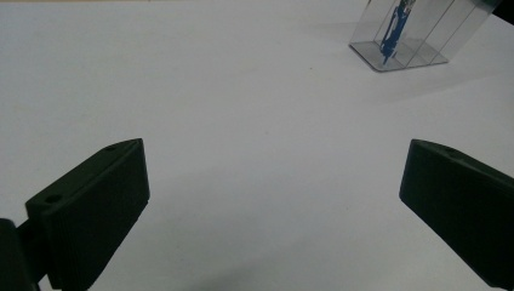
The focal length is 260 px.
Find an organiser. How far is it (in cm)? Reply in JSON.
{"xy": [405, 36], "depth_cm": 26.0}
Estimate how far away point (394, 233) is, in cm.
16.9
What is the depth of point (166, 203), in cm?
15.7
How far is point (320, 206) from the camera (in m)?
0.172
